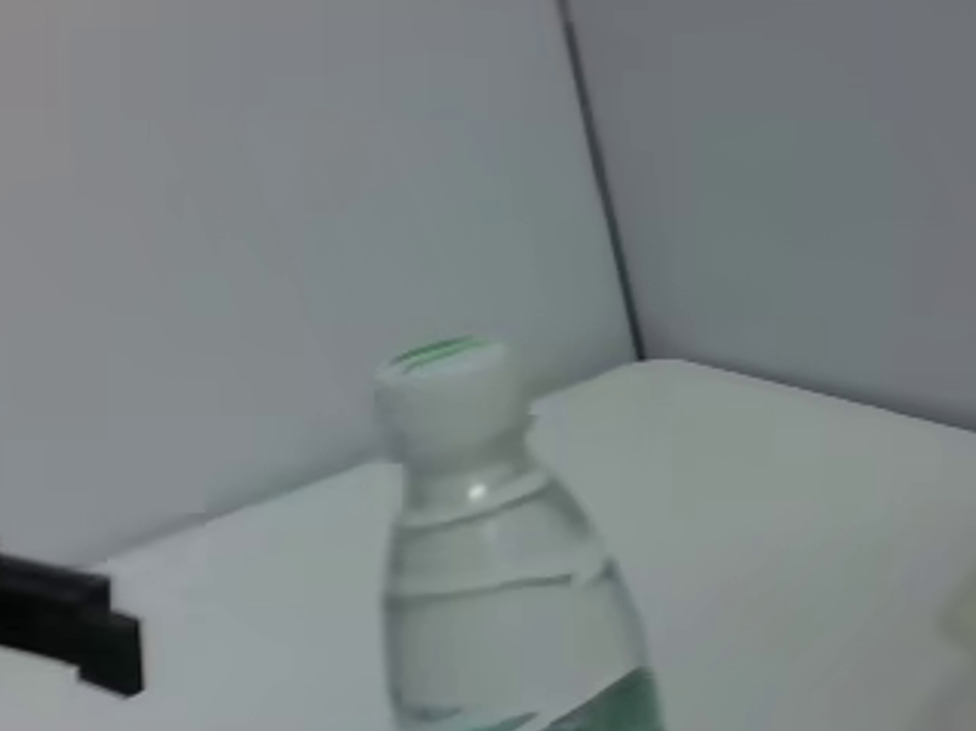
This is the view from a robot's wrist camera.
**Question:** Depth estimate for the bottle, please. Use a full sentence.
**Answer:** The depth of the bottle is 40.4 cm.

**Question:** Quick check: width of the white cap? Use a full sentence.
**Answer:** The width of the white cap is 3.1 cm.

**Question:** What distance is the white cap from the camera at? Use a full sentence.
**Answer:** From where the picture was taken, the white cap is about 39.4 cm away.

**Question:** What's the straight distance from the bottle @ [523, 692] over to the white cap @ [449, 394]? Use a full sentence.
**Answer:** In the real scene, the bottle @ [523, 692] and the white cap @ [449, 394] are separated by 6.7 cm, point to point.

